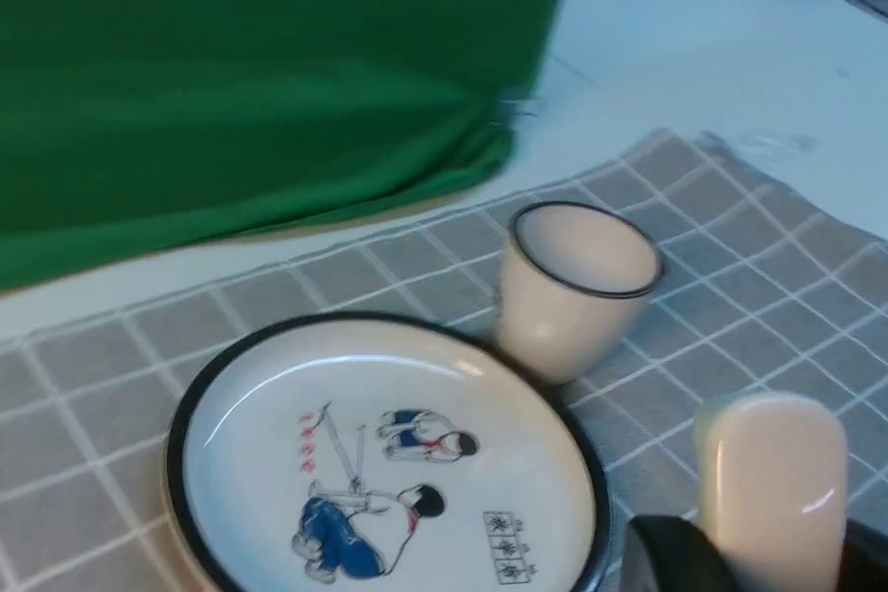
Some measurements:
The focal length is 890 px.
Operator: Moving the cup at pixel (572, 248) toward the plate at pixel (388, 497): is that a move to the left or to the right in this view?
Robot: Left.
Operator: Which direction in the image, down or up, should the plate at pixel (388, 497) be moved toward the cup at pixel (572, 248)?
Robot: Up.
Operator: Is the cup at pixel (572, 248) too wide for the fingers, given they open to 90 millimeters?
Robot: No.
